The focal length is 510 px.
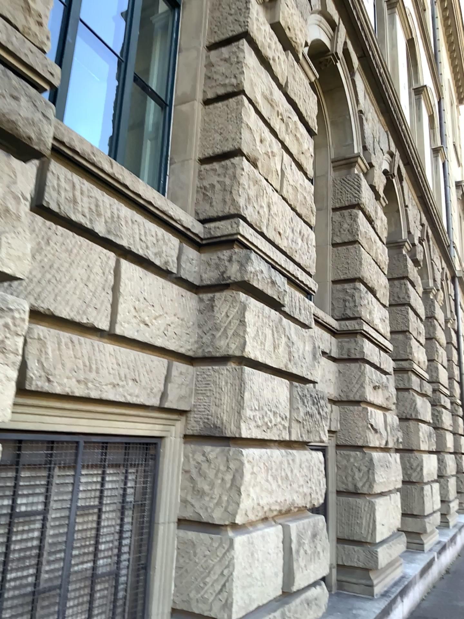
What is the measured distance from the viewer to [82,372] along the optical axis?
102 inches

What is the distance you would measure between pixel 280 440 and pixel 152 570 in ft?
3.81

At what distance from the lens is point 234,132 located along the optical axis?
380 cm

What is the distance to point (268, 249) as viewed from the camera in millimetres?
3994

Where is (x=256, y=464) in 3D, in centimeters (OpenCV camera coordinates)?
(16, 106, 338)

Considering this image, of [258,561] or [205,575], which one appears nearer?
[205,575]

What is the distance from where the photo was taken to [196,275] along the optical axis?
3.52 m

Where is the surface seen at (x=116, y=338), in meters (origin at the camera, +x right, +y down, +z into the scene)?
(-0.64, 0.20, 2.84)

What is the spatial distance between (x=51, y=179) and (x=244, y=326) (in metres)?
1.57

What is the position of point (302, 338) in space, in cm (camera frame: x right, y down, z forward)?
(60, 30, 432)

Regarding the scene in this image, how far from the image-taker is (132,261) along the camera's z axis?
9.90 feet

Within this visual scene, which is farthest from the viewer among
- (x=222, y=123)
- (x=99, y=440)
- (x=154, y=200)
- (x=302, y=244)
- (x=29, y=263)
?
(x=302, y=244)

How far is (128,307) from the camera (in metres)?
2.93

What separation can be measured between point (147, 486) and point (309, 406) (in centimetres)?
157

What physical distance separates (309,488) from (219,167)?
8.42ft

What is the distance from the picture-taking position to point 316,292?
4906 millimetres

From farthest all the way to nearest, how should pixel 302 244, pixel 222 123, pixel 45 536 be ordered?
pixel 302 244 → pixel 222 123 → pixel 45 536

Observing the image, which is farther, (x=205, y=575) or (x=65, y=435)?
(x=205, y=575)

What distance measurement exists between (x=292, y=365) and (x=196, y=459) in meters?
1.20

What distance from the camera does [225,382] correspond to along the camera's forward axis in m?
3.25

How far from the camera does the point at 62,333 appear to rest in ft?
8.17

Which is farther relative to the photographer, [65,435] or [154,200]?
[154,200]

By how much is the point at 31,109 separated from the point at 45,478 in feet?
5.79
